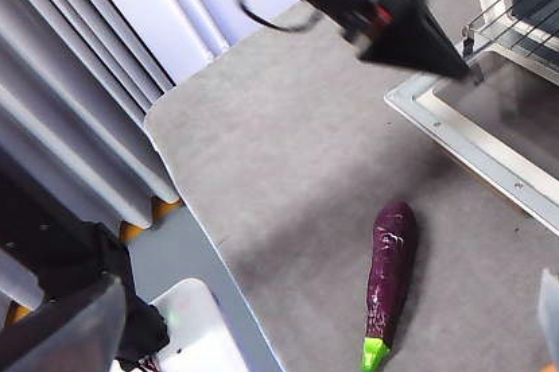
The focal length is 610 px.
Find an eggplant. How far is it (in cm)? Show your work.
Position in the image: (387, 282)
Endpoints: (367, 285), (408, 290)
Apparent size = √((408 - 367)² + (290 - 285)²) = 41 px
True size ≈ 4.0 cm
Depth = focal length · true size / apparent size = 610 · 4.0 / 41 = 59.5 cm
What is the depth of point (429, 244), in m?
0.60
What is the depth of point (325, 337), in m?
0.58
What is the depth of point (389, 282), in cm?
55.7
